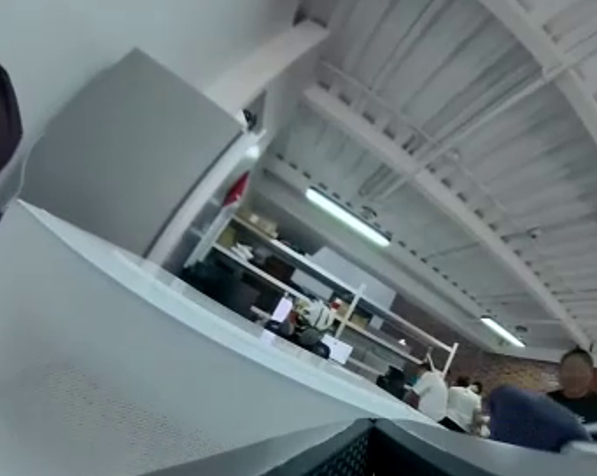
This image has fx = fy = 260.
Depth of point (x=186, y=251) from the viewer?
The depth is 1.006 metres.
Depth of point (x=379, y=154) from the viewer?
The depth is 2.385 metres.
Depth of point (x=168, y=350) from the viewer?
The depth is 0.155 metres.
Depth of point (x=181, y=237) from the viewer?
The depth is 0.758 metres.
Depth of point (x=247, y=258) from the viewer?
The depth is 3.476 metres.
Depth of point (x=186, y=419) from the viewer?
The depth is 0.146 metres.
